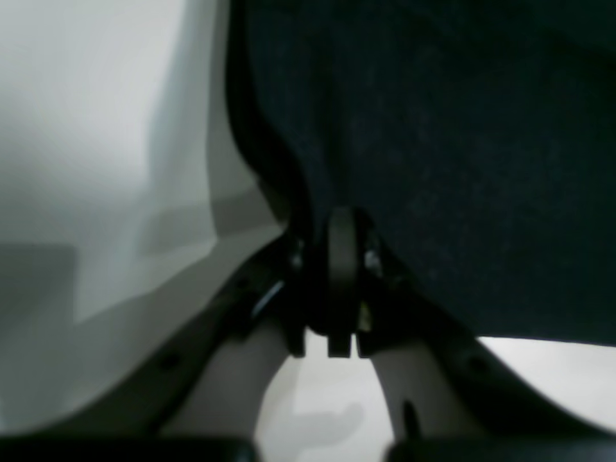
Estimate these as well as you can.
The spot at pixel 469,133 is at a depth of 5.4 in.
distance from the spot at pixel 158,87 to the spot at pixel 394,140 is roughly 3.2 in
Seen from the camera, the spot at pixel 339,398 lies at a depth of 5.1 in.
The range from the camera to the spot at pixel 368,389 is 5.2 in.
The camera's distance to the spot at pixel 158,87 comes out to 4.3 in.
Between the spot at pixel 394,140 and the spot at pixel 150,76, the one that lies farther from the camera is the spot at pixel 394,140.
